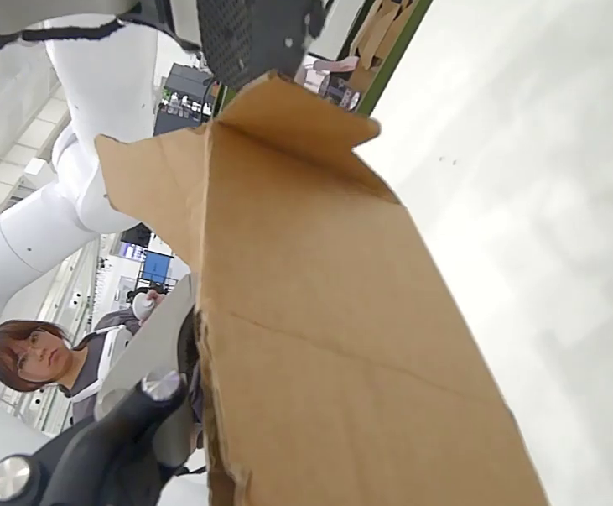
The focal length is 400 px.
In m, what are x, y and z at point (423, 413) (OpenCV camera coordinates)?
(0.021, 0.029, 0.077)

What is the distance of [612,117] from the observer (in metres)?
0.273

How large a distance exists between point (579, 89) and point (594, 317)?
6.09 inches

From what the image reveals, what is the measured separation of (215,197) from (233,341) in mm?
38

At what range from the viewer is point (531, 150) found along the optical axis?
32.8 centimetres

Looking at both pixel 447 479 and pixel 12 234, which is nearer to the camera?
pixel 447 479

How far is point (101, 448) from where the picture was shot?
6.2 cm

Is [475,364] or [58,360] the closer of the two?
[475,364]

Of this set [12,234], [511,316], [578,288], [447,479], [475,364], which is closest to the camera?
[447,479]

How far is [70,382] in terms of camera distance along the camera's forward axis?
3.080ft

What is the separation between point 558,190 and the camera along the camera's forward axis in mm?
300

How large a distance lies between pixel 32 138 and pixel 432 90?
270.15 inches

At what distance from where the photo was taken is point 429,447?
0.236ft

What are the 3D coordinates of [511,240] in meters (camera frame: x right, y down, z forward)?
(0.152, -0.010, 0.328)

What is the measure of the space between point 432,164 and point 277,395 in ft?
1.354

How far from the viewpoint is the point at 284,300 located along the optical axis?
8.0 centimetres

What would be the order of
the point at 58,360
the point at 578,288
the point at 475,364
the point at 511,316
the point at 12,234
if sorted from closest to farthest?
the point at 475,364, the point at 578,288, the point at 511,316, the point at 12,234, the point at 58,360

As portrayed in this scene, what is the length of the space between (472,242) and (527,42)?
166 mm

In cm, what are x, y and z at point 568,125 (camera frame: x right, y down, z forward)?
(17.8, -8.8, 30.1)

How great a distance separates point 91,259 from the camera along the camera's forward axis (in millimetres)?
5455

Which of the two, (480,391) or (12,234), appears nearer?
(480,391)

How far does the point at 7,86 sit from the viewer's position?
5.209 meters

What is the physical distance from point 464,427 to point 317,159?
0.260 ft
